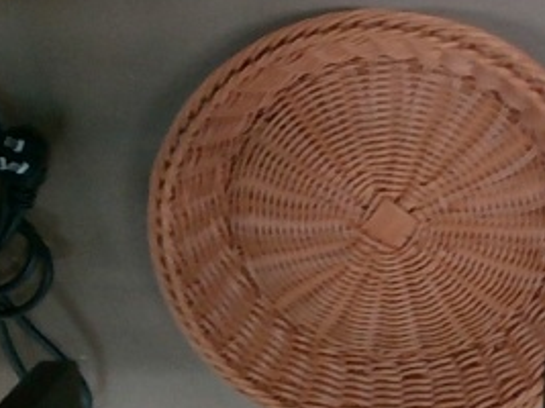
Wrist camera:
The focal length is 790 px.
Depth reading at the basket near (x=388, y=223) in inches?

Roughly 20 inches from the viewpoint.

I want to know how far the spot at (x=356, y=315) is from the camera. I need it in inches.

Depth: 22 inches.

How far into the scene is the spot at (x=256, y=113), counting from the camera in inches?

I'd say 20 inches.

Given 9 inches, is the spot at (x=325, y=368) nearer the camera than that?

no

